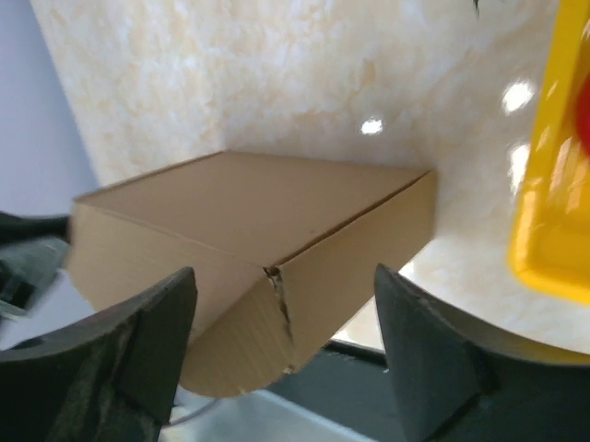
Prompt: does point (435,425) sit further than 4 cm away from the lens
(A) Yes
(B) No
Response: A

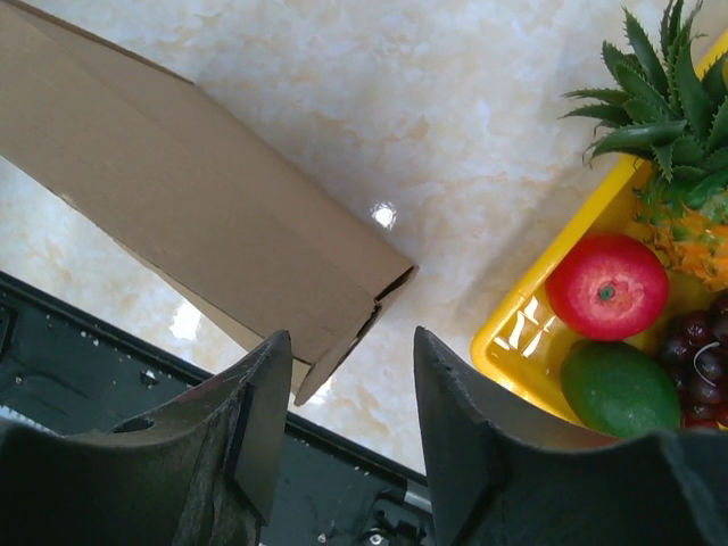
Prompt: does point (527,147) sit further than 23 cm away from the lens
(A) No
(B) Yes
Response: B

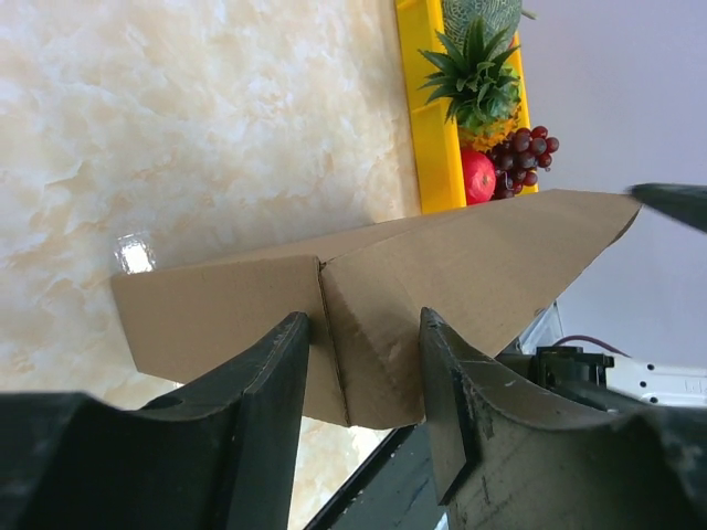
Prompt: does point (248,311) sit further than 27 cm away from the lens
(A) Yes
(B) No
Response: B

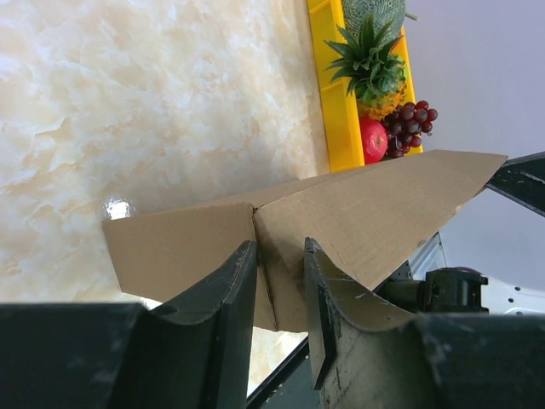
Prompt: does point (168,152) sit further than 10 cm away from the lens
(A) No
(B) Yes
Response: B

